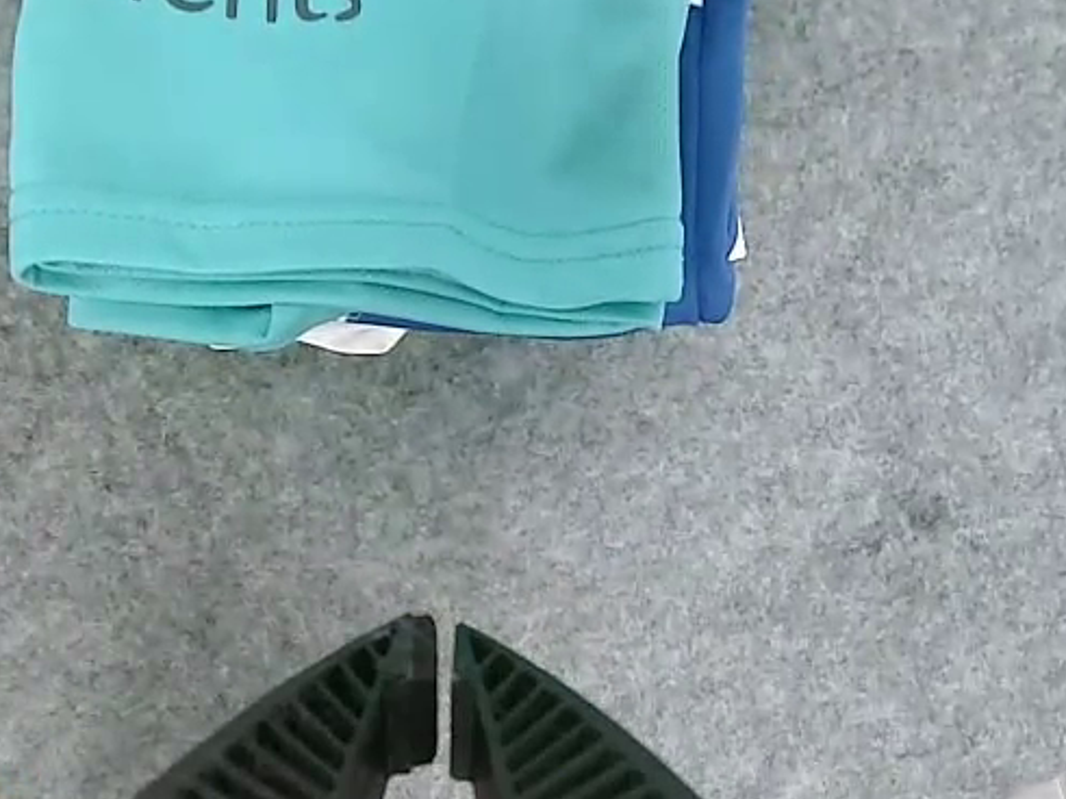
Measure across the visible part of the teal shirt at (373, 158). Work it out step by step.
Actual size ≈ 15.7 cm
Edge pixels: (9, 158), (739, 158)
Apparent size = 739 - 9 = 730 px
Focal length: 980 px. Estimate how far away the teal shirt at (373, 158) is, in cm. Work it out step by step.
Distance from the camera = focal length × actual size / apparent size = 980 × 15.7 / 730 = 21.1 cm
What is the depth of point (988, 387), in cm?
30.3
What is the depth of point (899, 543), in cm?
30.4
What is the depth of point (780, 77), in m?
0.280
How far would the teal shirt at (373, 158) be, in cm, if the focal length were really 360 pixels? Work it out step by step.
Distance from the camera = focal length × actual size / apparent size = 360 × 15.7 / 730 = 7.7 cm
